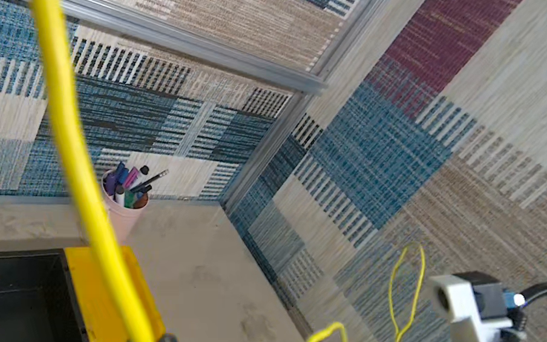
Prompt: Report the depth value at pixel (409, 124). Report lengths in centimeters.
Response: 86.5cm

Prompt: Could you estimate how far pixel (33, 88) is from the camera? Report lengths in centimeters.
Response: 57.6cm

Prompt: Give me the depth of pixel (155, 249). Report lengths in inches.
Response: 32.0in

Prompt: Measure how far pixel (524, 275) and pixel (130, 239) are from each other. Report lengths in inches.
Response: 25.3in

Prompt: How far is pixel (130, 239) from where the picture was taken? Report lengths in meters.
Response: 0.784m

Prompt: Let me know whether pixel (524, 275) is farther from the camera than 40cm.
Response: yes

